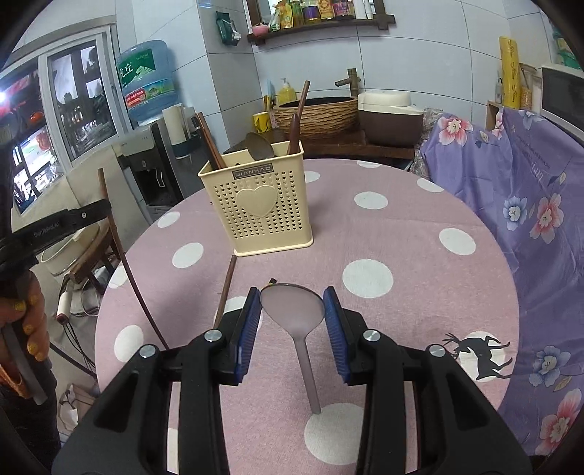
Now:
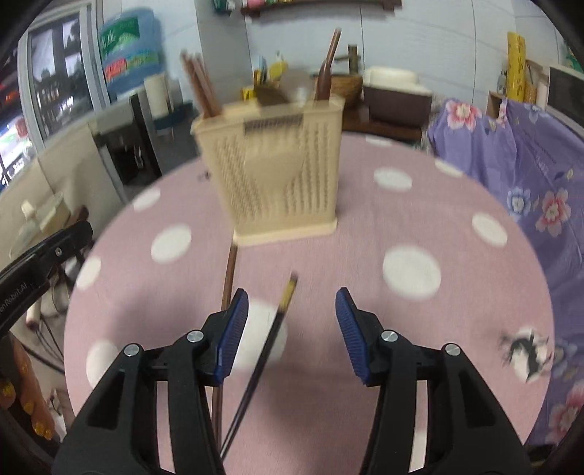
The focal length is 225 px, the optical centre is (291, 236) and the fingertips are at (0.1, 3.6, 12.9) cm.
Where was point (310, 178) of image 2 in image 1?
[284, 208]
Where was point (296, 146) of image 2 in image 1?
[270, 184]
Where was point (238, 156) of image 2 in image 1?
[230, 193]
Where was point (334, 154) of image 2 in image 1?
[300, 189]
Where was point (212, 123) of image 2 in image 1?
[211, 168]
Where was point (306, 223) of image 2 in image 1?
[287, 241]
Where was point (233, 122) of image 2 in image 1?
[225, 168]
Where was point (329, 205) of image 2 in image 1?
[302, 227]
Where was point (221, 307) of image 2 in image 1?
[219, 307]
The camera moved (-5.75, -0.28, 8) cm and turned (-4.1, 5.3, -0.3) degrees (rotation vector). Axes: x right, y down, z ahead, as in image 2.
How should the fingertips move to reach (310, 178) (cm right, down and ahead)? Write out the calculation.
In image 1: (284, 208)
Lens distortion: small
Corrected for the turn = (284, 208) rotated by (4.1, -5.3, 0.3) degrees = (263, 191)
Disparity in x = 263 - 310 = -47 px
Pixels from centre = 263 - 291 = -28 px
Depth = (focal length * move right - pixels from centre * move ahead) / disparity = (225 * (-5.75) - (-28) * 8) / (-47) = (-1293.75 - (-224)) / (-47) = -1069.75 / (-47) = 22.8 cm
Right of the camera ≈ 1.9 cm
Down from the camera ≈ -6.1 cm
From the fingertips = (right, down, depth) - fingertips = (1.9, -6.1, 22.8) - (0.1, 3.6, 12.9) = (1.8, -9.7, 9.9) cm
If I closed now, would that point be between the fingertips? no
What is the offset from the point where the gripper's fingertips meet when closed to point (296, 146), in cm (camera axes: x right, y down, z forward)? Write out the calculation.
In image 1: (270, 184)
Lens distortion: small
Corrected for the turn = (270, 184) rotated by (4.1, -5.3, 0.3) degrees = (248, 166)
Disparity in x = 248 - 296 = -48 px
Pixels from centre = 248 - 291 = -43 px
Depth = (focal length * move right - pixels from centre * move ahead) / disparity = (225 * (-5.75) - (-43) * 8) / (-48) = (-1293.75 - (-344)) / (-48) = -949.75 / (-48) = 19.8 cm
Right of the camera ≈ 0.4 cm
Down from the camera ≈ -8.4 cm
From the fingertips = (right, down, depth) - fingertips = (0.4, -8.4, 19.8) - (0.1, 3.6, 12.9) = (0.3, -12.0, 6.9) cm
If I closed now, would that point be between the fingertips? no
